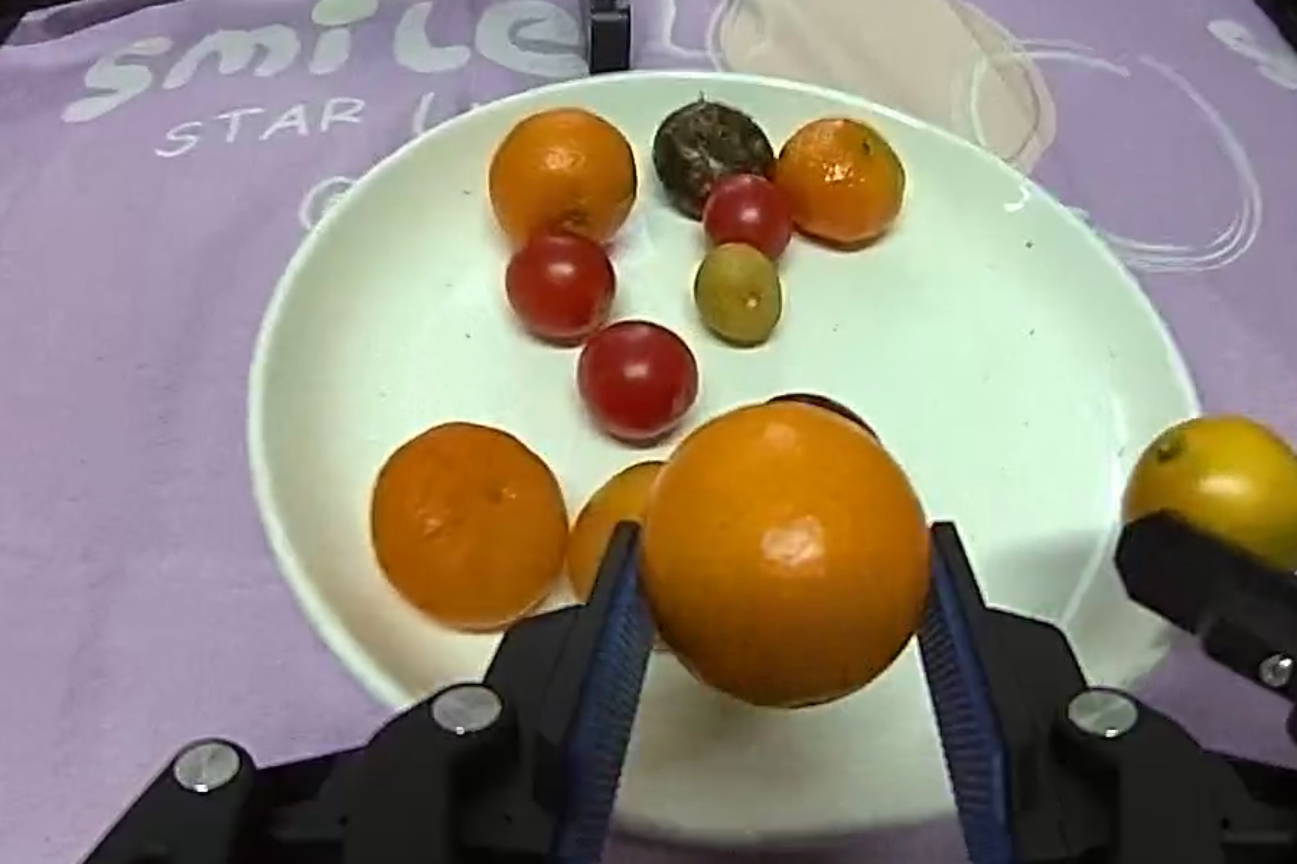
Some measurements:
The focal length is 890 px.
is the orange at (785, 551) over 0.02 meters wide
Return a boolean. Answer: True
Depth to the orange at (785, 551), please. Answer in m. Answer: About 0.091 meters
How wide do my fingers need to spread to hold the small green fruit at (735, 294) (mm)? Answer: About 24 millimeters
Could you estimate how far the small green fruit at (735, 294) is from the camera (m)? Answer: About 0.244 meters
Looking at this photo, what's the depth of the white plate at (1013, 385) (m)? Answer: About 0.263 meters
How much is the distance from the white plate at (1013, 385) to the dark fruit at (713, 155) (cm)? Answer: About 11.9 centimeters
